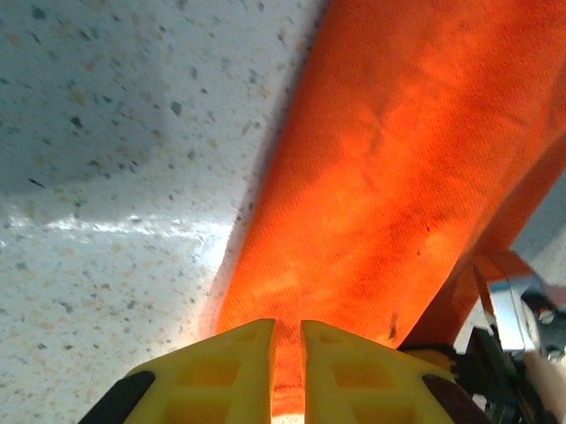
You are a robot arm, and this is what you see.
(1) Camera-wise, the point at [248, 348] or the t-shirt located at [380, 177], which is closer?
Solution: the point at [248, 348]
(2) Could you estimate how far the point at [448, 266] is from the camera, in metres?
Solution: ~0.169 metres
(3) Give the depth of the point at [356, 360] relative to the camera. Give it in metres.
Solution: ~0.070 metres
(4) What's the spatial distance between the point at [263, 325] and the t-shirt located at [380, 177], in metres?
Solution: ~0.089 metres
